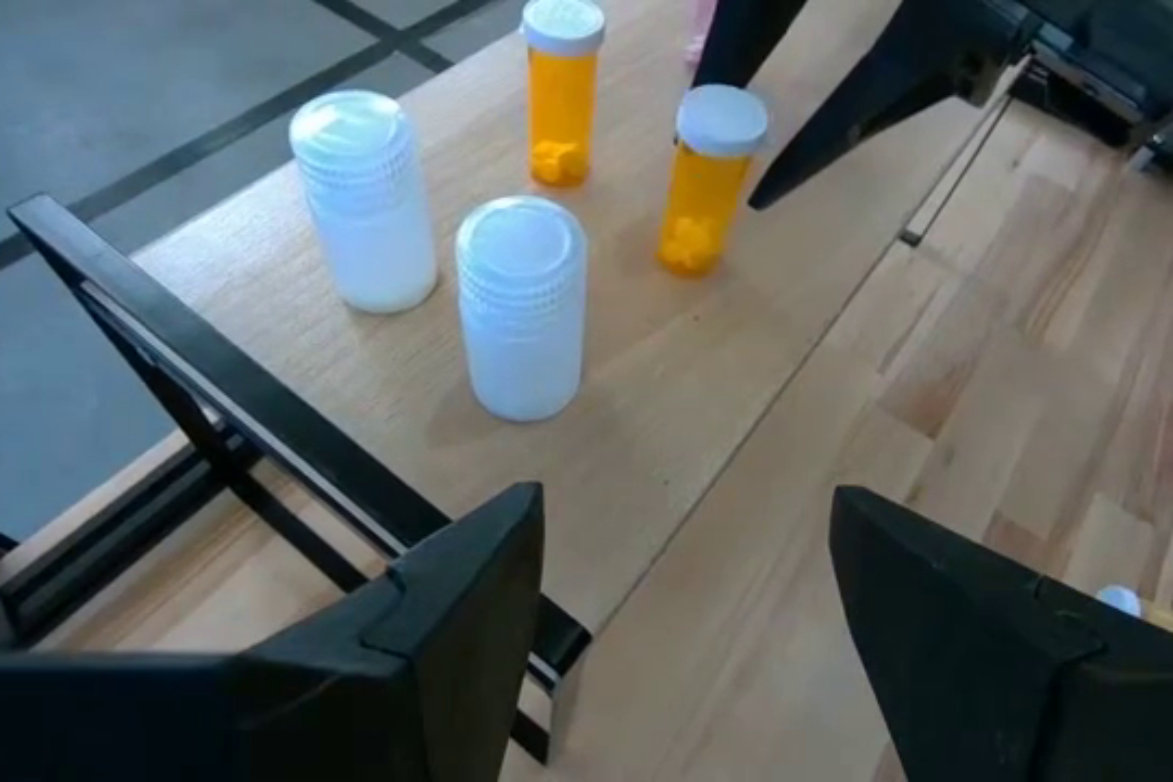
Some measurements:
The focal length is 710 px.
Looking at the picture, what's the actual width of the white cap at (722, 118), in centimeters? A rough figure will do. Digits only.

3

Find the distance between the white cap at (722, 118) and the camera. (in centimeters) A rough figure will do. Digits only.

21

